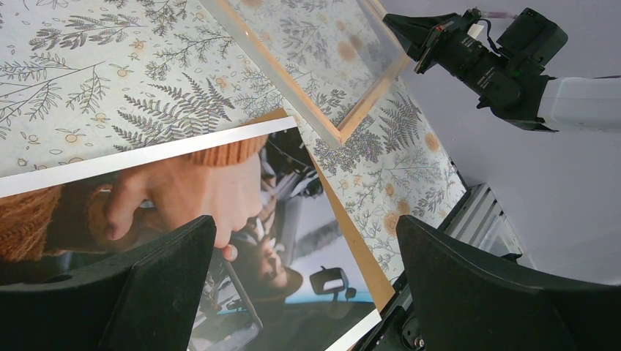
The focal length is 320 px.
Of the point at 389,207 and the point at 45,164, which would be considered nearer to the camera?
the point at 45,164

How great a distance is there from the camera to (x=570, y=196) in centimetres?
59.6

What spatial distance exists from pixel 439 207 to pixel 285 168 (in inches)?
12.45

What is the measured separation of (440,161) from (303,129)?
12.30 inches

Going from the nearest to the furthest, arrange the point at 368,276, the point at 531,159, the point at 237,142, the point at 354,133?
1. the point at 237,142
2. the point at 368,276
3. the point at 354,133
4. the point at 531,159

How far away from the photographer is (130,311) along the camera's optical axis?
79mm

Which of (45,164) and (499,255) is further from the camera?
(499,255)

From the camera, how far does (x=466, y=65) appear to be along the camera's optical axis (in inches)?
18.01

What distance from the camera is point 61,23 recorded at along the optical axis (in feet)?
1.025

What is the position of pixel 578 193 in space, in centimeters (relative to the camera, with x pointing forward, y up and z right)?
(58.7, -2.7, 50.3)

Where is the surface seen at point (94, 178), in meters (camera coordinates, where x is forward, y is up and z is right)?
(0.287, 0.001, -0.201)

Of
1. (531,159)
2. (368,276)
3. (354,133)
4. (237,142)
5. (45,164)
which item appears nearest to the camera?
(45,164)

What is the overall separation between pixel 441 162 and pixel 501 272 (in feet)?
1.894

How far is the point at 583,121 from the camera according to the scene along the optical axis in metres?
0.356

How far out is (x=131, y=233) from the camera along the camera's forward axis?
292mm

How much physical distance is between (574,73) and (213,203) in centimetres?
59.7

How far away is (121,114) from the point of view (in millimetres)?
318

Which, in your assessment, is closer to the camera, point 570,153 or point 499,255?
point 570,153

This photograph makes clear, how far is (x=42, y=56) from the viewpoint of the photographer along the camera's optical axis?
0.966 ft

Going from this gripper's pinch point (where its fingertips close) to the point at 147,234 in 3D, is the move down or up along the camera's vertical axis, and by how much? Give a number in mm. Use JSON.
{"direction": "down", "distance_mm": 34}

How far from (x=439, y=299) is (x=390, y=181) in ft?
1.392

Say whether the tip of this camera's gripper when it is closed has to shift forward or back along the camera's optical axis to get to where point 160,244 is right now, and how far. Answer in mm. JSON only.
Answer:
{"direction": "back", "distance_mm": 47}

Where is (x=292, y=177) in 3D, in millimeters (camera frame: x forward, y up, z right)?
(406, 2, -25)

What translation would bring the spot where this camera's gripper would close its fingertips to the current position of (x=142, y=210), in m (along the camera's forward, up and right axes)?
(0.153, -0.012, -0.161)

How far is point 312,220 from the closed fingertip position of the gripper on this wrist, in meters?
0.257

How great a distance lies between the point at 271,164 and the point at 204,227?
264mm

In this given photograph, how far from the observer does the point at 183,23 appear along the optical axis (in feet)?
1.271
